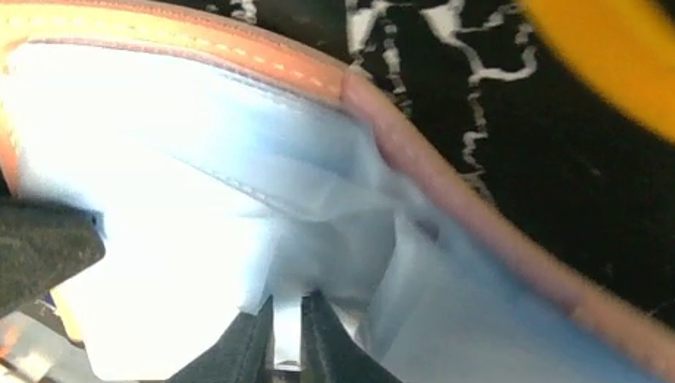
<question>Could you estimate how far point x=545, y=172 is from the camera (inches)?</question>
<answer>3.4in</answer>
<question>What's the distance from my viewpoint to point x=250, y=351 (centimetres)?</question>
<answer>10.6cm</answer>
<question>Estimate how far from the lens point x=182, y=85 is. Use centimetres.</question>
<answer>9.6cm</answer>
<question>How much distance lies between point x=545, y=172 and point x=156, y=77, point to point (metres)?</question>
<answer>0.058m</answer>
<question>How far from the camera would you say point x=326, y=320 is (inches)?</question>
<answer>4.6in</answer>
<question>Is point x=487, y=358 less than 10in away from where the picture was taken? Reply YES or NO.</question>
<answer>YES</answer>
